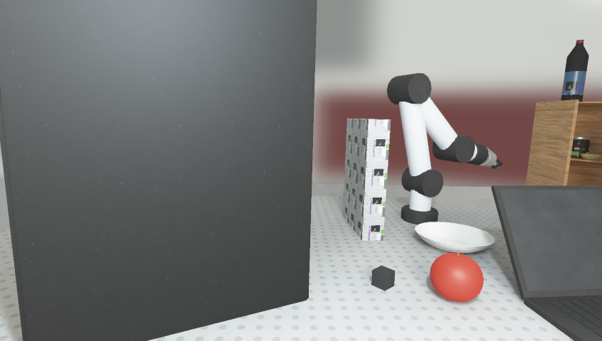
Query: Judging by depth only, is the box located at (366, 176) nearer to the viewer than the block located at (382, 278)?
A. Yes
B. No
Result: B.
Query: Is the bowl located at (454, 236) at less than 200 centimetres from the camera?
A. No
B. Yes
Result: B.
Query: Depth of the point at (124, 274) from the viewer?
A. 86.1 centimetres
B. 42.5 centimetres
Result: B.
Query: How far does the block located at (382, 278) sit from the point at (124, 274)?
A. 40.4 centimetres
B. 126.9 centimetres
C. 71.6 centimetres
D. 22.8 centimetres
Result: A.
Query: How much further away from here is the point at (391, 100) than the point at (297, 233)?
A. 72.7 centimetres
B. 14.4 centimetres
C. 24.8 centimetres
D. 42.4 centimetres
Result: D.
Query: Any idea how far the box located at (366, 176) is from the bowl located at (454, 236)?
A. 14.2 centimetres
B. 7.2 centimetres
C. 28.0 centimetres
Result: C.
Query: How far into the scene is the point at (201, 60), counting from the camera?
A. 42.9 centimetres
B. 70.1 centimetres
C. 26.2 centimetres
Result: A.
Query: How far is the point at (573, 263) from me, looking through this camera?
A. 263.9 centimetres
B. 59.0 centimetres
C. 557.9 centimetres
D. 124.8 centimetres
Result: B.
